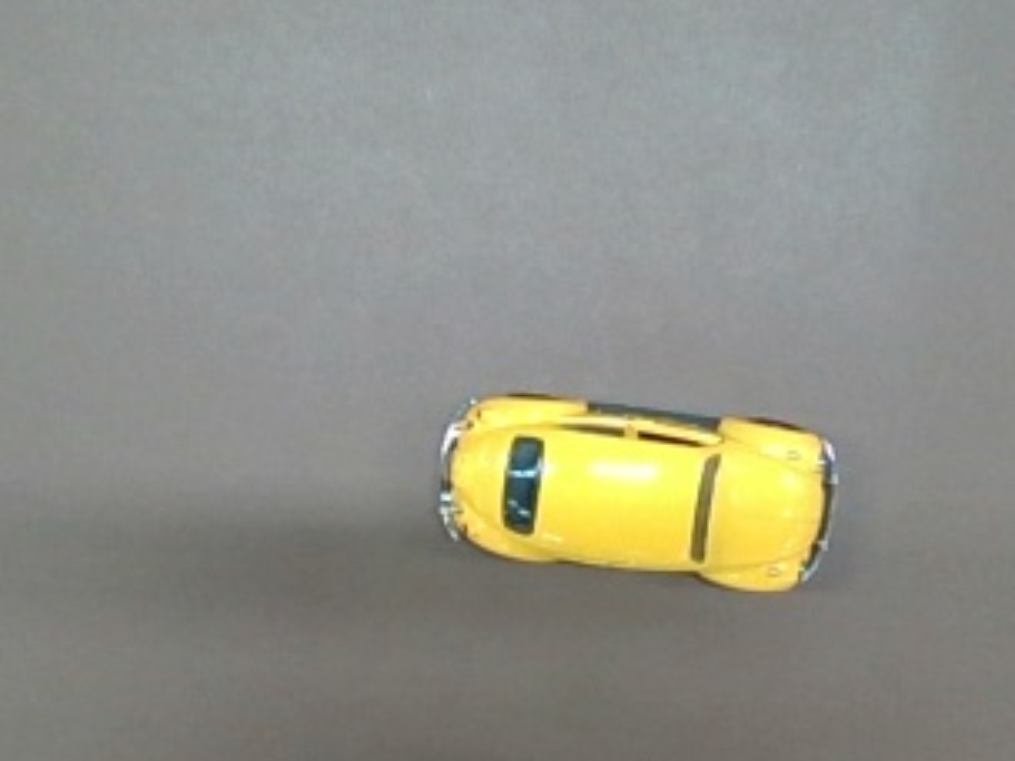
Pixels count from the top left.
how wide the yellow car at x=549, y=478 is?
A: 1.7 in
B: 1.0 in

A

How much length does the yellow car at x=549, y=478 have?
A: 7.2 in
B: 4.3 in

B

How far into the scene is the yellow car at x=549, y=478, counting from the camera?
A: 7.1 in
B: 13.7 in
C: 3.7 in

B

